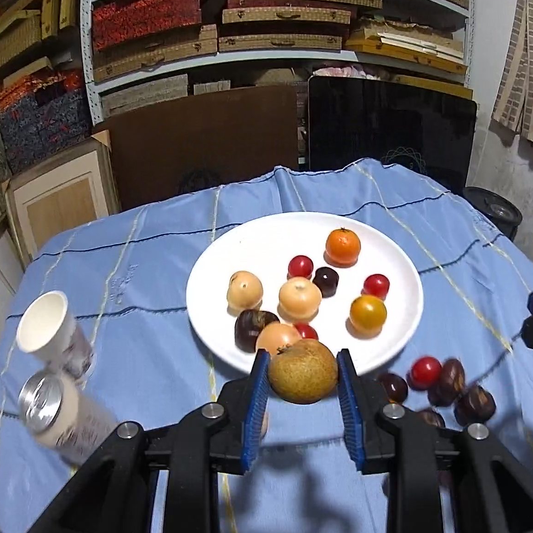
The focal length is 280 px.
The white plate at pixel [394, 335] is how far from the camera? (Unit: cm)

About 26.8 centimeters.

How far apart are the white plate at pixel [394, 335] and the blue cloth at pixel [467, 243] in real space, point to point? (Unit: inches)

It's about 9.5 inches.

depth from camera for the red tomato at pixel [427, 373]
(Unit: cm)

Roughly 23.1 centimeters from the viewpoint.

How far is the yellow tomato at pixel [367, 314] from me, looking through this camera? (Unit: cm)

Looks like 26.1 centimeters.

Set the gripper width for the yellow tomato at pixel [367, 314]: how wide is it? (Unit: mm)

I'd put it at 37 millimeters.

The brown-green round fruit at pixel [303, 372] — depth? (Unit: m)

Estimated at 0.103 meters.

